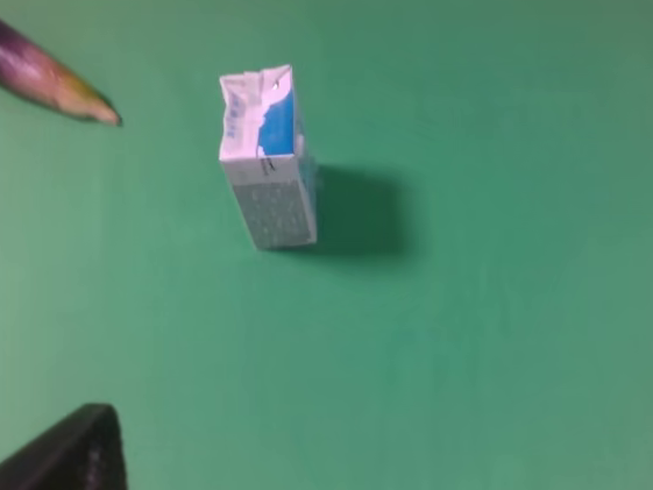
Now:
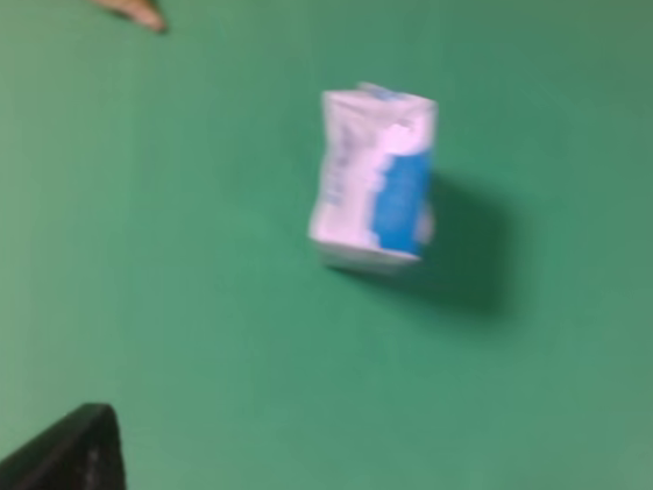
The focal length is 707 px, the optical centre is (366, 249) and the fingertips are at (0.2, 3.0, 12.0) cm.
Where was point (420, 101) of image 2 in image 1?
[284, 68]
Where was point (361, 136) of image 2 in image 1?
[246, 98]
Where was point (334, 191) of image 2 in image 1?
[229, 129]
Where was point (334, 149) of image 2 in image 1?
[228, 107]
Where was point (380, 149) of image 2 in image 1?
[262, 105]
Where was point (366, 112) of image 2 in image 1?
[246, 83]
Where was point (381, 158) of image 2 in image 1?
[263, 109]
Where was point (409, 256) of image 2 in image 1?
[291, 156]
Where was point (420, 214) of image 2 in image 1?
[296, 133]
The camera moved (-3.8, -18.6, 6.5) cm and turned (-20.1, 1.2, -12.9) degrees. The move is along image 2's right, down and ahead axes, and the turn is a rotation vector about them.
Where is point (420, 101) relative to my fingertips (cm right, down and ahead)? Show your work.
Same point in image 1: (284, 68)
Lens distortion: small
Without the rotation = (284, 68) rotated by (20.1, -1.2, 12.9) degrees = (335, -254)
Parallax in y = -254 - 101 = -355 px
Pixels from centre = -254 - 249 = -503 px
Depth = (focal length * move down - pixels from centre * move ahead) / parallax = (707 * (-18.6) - (-503) * 6.5) / (-355) = (-13150.2 - (-3269.5)) / (-355) = -9880.7 / (-355) = 27.8 cm
Right of the camera = (x - centre x) * depth / focal length = (420 - 366) * 27.8 / 707 = 2.1 cm
Down from the camera = (y - centre y) * depth / focal length = (101 - 249) * 27.8 / 707 = -5.8 cm
Offset = (right, down, depth) - fingertips = (2.1, -5.8, 27.8) - (0.2, 3.0, 12.0) = (1.9, -8.8, 15.8) cm
If I closed now, would that point be between the fingertips? no
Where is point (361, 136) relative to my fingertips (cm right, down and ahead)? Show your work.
Same point in image 1: (246, 98)
Lens distortion: small
Without the rotation = (246, 98) rotated by (20.1, -1.2, 12.9) degrees = (284, -225)
Parallax in y = -225 - 136 = -361 px
Pixels from centre = -225 - 249 = -474 px
Depth = (focal length * move down - pixels from centre * move ahead) / parallax = (707 * (-18.6) - (-474) * 6.5) / (-361) = (-13150.2 - (-3081)) / (-361) = -10069.2 / (-361) = 27.9 cm
Right of the camera = (x - centre x) * depth / focal length = (361 - 366) * 27.9 / 707 = -0.2 cm
Down from the camera = (y - centre y) * depth / focal length = (136 - 249) * 27.9 / 707 = -4.5 cm
Offset = (right, down, depth) - fingertips = (-0.2, -4.5, 27.9) - (0.2, 3.0, 12.0) = (-0.4, -7.5, 15.9) cm
If I closed now, would that point be between the fingertips? no
